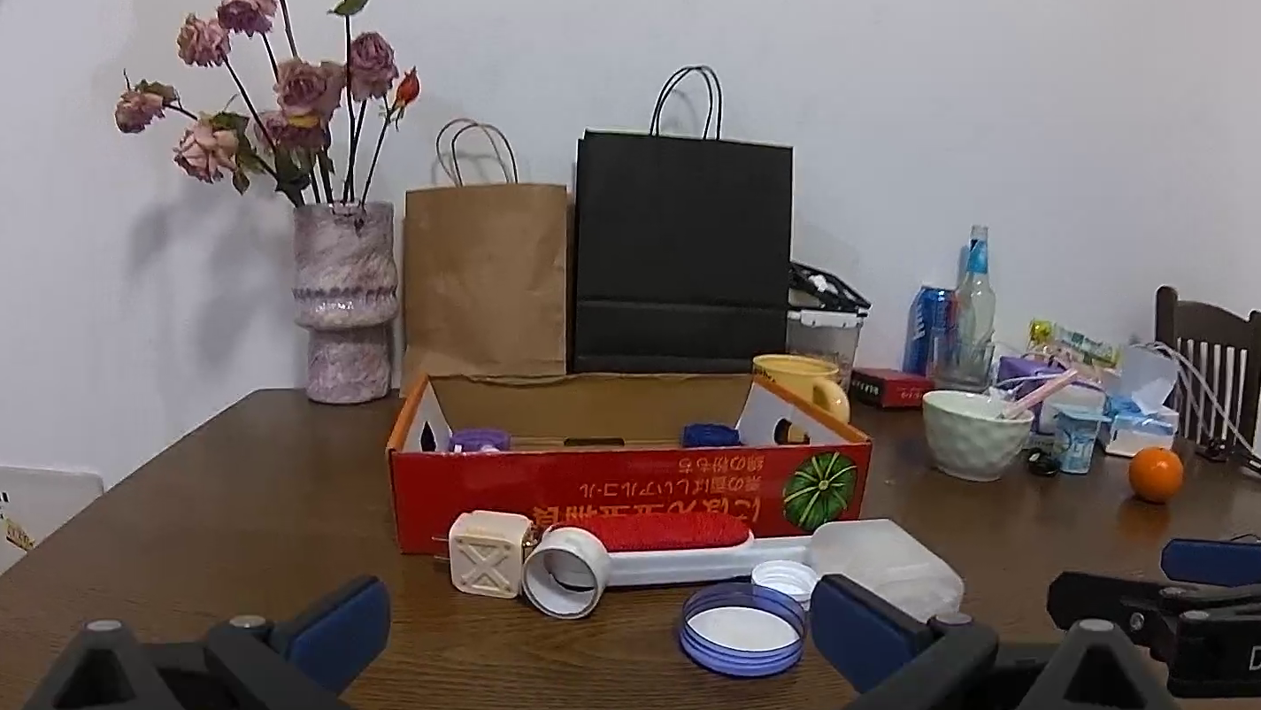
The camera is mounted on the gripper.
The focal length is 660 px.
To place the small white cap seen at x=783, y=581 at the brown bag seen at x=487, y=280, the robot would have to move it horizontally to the left in the image.
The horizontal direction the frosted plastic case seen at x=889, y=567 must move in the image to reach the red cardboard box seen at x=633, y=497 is left.
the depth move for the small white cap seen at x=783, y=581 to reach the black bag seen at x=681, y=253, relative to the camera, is farther
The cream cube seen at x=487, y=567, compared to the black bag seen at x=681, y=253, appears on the left side in the image.
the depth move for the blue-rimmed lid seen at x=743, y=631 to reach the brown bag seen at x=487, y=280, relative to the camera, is farther
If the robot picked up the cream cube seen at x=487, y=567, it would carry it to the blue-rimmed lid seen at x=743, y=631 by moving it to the right in the frame.
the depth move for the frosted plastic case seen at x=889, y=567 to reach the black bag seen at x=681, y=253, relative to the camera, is farther
